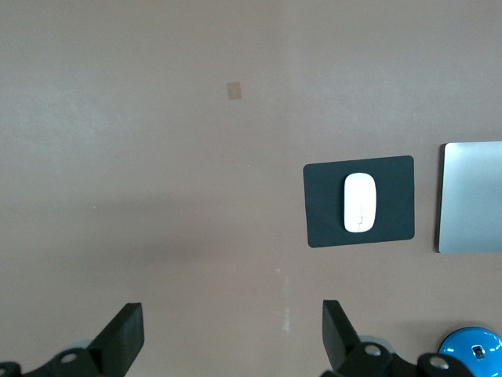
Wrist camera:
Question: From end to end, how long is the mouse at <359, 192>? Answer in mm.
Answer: 110 millimeters.

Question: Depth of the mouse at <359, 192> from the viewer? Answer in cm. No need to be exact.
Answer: 56 centimeters.

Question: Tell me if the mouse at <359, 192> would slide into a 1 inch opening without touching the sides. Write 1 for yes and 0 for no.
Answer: 0

